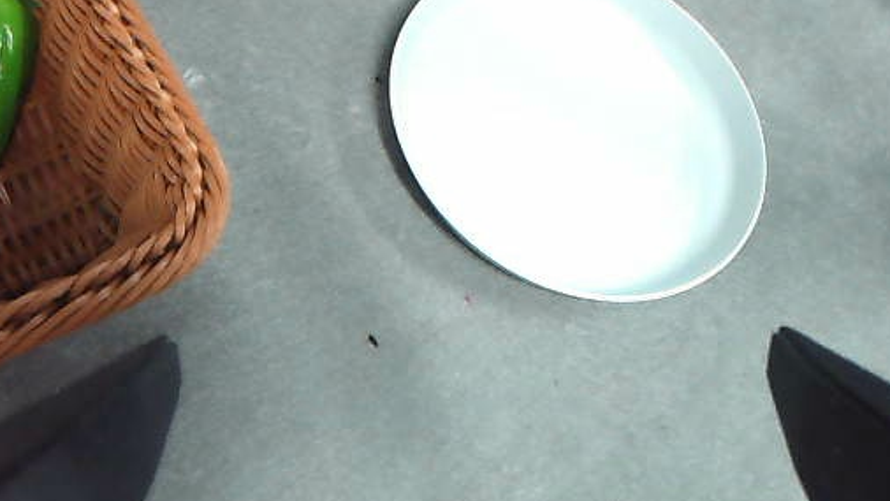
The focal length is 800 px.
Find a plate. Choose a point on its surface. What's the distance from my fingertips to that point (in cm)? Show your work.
Where the fingertips would meet: pixel (484, 354), depth ≈ 12.3 cm
Plate: pixel (579, 127), depth ≈ 38.6 cm
Ahead = object depth - fingertip depth = 38.6 - 12.3 = 26.3 cm
Right of the fingertips ≈ 4.8 cm
Down from the fingertips ≈ -4.7 cm
Straight-line distance = sqrt(ahead^2 + right^2 + down^2) = sqrt(26.3^2 + 4.8^2 + (-4.7)^2) = 27.1 cm
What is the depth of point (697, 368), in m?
0.348
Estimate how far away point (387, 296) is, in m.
0.324
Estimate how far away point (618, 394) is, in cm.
33.2
